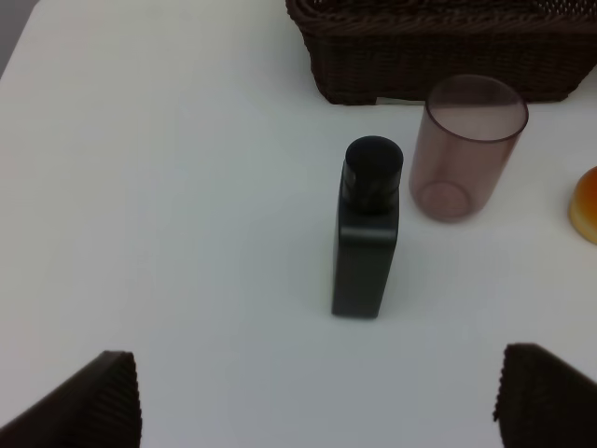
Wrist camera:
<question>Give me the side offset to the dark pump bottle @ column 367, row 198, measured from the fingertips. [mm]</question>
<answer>Close to 33 mm right.</answer>
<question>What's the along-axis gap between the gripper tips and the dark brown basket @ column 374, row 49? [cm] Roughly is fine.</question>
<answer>The dark brown basket @ column 374, row 49 is 36 cm ahead.</answer>
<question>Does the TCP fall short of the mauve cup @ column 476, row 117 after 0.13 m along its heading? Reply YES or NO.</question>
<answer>YES.</answer>
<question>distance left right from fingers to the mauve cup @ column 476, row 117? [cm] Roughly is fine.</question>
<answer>12 cm right, more or less.</answer>
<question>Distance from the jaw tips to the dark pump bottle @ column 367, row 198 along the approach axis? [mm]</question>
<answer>184 mm ahead.</answer>
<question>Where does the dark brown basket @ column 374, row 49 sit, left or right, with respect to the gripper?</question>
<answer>The dark brown basket @ column 374, row 49? right.</answer>
